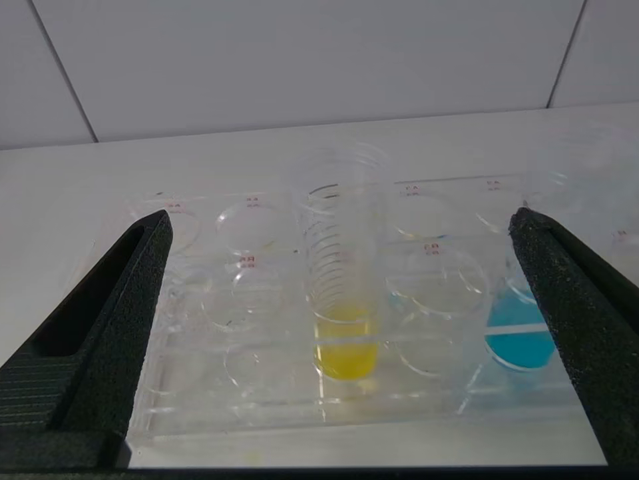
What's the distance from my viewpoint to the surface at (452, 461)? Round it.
19 cm.
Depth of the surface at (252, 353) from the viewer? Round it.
23 cm.
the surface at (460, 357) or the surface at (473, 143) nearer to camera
The surface at (460, 357).
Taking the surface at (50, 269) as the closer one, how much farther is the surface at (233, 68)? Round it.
7 cm.
